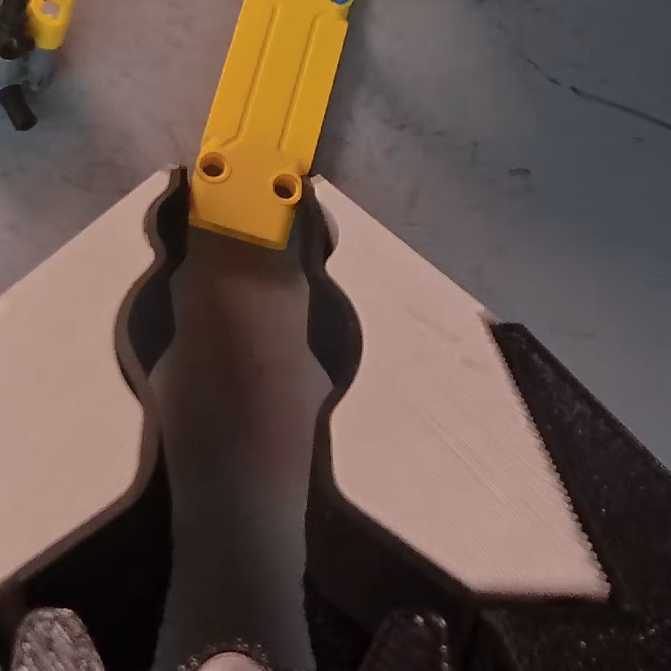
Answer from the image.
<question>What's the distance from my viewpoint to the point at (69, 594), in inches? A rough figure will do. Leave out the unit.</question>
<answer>3</answer>
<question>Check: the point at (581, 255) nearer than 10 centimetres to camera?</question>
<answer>No</answer>
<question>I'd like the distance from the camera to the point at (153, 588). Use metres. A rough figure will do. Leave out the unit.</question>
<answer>0.14</answer>
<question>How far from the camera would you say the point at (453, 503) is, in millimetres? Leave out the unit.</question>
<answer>76</answer>
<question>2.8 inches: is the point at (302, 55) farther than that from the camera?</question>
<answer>Yes</answer>
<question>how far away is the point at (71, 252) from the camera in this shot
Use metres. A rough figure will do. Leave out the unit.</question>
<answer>0.11</answer>
